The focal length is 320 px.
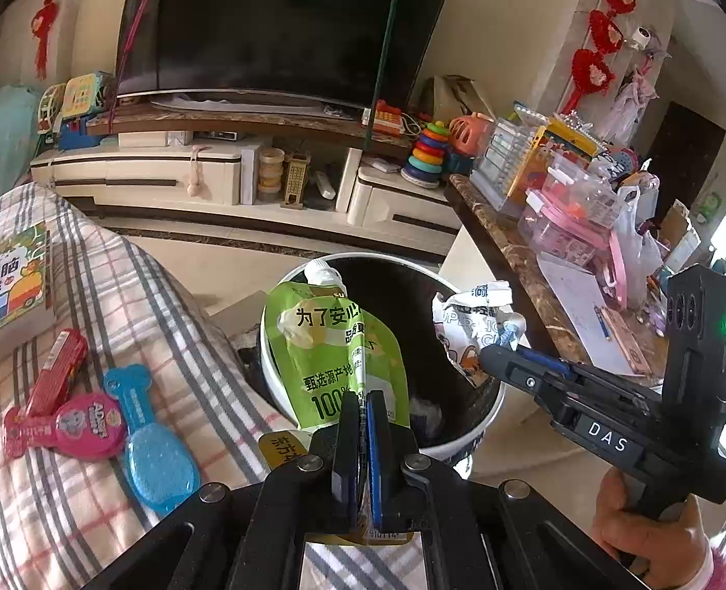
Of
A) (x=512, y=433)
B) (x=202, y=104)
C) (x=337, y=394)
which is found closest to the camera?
(x=337, y=394)

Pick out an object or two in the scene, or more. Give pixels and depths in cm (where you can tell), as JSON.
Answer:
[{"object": "pink toy mirror", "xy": [69, 426]}, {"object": "blue toy comb", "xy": [152, 446], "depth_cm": 14.7}, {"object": "red toy", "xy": [59, 374]}, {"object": "plaid cloth", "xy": [49, 508]}, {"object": "white trash bin", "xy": [461, 444], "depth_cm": 19.3}, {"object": "green drink pouch", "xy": [329, 353], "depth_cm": 13.0}]

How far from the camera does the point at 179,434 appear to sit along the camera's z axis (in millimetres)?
169

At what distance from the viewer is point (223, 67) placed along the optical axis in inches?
32.94

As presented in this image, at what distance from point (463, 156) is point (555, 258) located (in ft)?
1.926

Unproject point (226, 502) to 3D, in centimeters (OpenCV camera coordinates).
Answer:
(-3.2, 4.7, 5.8)

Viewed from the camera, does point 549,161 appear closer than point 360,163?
Yes

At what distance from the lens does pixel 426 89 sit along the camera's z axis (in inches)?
44.80

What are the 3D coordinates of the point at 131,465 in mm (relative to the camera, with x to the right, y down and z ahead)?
(-138, 97, 133)

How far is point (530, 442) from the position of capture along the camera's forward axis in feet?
2.419

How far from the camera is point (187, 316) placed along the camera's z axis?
0.770ft

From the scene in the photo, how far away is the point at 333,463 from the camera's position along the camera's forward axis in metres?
0.075

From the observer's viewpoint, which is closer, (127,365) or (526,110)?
(127,365)

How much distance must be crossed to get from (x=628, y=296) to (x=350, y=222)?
3.115 feet

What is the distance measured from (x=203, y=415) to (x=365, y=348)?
0.132 metres

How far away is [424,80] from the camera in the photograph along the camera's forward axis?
112.1cm

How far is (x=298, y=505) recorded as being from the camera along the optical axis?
2.33 inches

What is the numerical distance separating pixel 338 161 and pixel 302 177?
0.621ft
